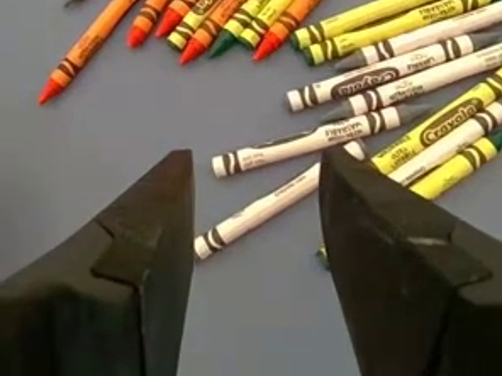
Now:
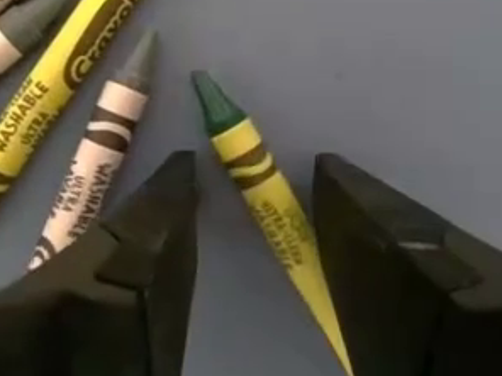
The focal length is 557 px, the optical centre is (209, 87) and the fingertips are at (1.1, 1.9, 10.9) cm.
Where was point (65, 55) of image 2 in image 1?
[424, 129]
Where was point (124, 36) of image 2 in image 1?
[451, 131]
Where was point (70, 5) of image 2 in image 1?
[428, 113]
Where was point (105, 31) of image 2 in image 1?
[446, 123]
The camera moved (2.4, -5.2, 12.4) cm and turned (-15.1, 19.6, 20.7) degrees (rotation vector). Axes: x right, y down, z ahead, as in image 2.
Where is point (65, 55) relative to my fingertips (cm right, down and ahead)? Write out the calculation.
In image 1: (424, 129)
Lens distortion: small
With the camera's turn undone = (424, 129) rotated by (15.1, -19.6, -20.7) degrees = (204, -58)
Shift in x = 204 - 65 = 139 px
Pixels from centre = 204 - 209 = -5 px
Depth = (focal length * move right - pixels from centre * move ahead) / shift = (557 * 2.4 - (-5) * 12.4) / 139 = (1336.8 - (-62)) / 139 = 1398.8 / 139 = 10.1 cm
Right of the camera = (x - centre x) * depth / focal length = (65 - 209) * 10.1 / 557 = -2.6 cm
Down from the camera = (y - centre y) * depth / focal length = (55 - 87) * 10.1 / 557 = -0.6 cm
From the fingertips = (right, down, depth) - fingertips = (-2.6, -0.6, 10.1) - (1.1, 1.9, 10.9) = (-3.7, -2.5, -0.8) cm
Between the fingers? no
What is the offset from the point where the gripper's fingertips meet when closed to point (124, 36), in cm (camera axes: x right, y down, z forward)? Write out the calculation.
In image 1: (451, 131)
Lens distortion: small
With the camera's turn undone = (451, 131) rotated by (15.1, -19.6, -20.7) degrees = (228, -64)
Shift in x = 228 - 124 = 104 px
Pixels from centre = 228 - 209 = 19 px
Depth = (focal length * move right - pixels from centre * move ahead) / shift = (557 * 2.4 - 19 * 12.4) / 104 = (1336.8 - 235.6) / 104 = 1101.2 / 104 = 10.6 cm
Right of the camera = (x - centre x) * depth / focal length = (124 - 209) * 10.6 / 557 = -1.6 cm
Down from the camera = (y - centre y) * depth / focal length = (36 - 87) * 10.6 / 557 = -1.0 cm
From the fingertips = (right, down, depth) - fingertips = (-1.6, -1.0, 10.6) - (1.1, 1.9, 10.9) = (-2.7, -2.9, -0.3) cm
Between the fingers? no
